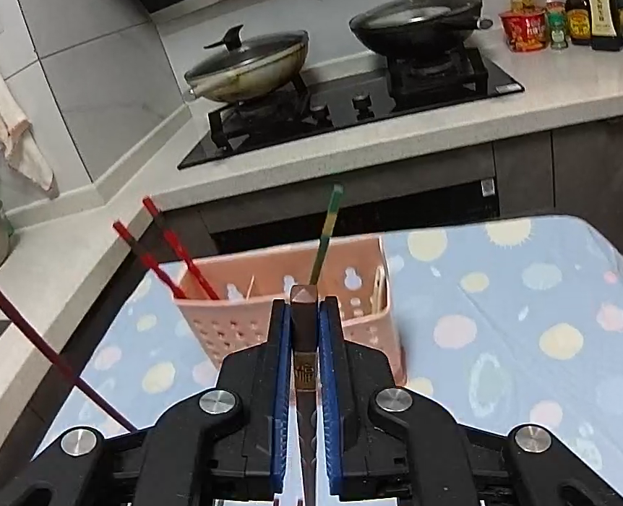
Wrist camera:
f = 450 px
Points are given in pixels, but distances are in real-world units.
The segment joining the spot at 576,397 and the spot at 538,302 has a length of 13.1 centimeters.
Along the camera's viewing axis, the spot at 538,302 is 44.3 centimeters out.
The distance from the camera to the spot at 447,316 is 47.4 centimeters.
